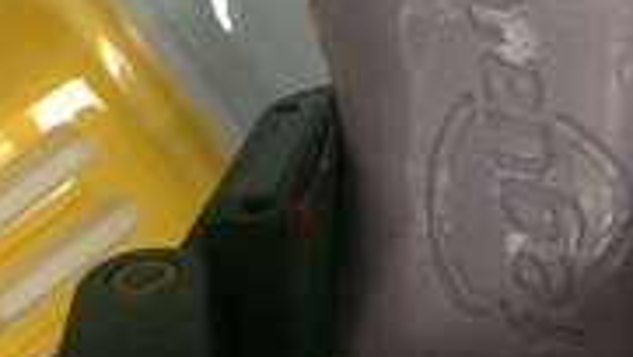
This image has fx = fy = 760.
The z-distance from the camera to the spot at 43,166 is 16.5 cm.
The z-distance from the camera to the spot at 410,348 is 7.4 cm.
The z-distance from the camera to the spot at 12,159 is 16.5 cm.
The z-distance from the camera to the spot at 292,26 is 16.3 cm.
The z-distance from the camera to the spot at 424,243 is 7.4 cm.
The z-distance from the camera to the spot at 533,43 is 7.2 cm.
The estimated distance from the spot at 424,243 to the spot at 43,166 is 11.2 cm.
